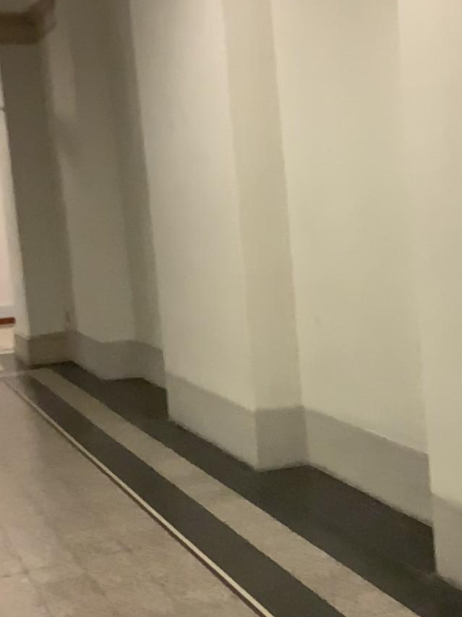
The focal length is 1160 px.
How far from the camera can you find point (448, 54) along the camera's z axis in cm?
358

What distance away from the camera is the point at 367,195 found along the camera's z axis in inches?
194

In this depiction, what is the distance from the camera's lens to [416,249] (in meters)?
3.99

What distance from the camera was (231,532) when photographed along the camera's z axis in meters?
4.75

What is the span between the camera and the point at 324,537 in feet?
15.0
